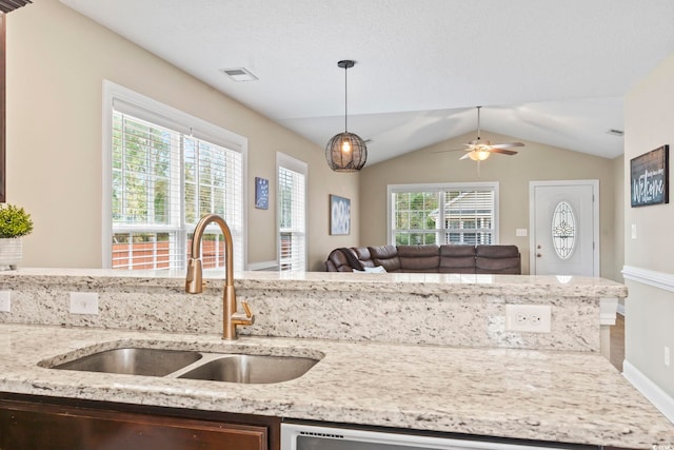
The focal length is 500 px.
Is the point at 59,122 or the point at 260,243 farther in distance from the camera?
the point at 260,243

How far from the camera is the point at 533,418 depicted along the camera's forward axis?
2.93 ft

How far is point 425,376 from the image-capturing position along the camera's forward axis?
1.14 meters

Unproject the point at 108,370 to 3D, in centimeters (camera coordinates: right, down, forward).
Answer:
(-70, 45, 153)

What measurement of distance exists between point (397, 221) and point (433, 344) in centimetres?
741

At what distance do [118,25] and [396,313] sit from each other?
2408mm

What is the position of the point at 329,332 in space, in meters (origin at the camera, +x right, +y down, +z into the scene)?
(-0.02, 0.33, 1.52)

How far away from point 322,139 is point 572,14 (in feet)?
13.4

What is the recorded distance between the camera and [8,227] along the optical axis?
1.93 metres

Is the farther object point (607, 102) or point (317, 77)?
point (607, 102)

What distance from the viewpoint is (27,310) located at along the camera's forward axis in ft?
5.84

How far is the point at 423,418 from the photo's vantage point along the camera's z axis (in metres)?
0.92

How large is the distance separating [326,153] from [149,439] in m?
3.19

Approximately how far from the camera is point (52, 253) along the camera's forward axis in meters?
2.52

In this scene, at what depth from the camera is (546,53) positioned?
10.5 feet

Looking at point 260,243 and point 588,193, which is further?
point 588,193

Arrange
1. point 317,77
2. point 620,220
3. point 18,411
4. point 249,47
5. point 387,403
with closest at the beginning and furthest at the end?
point 387,403 → point 18,411 → point 249,47 → point 317,77 → point 620,220

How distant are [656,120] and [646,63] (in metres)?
0.39

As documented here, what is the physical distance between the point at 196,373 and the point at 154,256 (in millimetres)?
2153

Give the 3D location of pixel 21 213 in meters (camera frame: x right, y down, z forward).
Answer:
(-1.28, -0.05, 2.01)

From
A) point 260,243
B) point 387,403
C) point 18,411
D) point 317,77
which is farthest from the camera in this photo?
point 260,243

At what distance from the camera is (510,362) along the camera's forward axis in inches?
49.6

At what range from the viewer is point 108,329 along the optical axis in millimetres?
1697
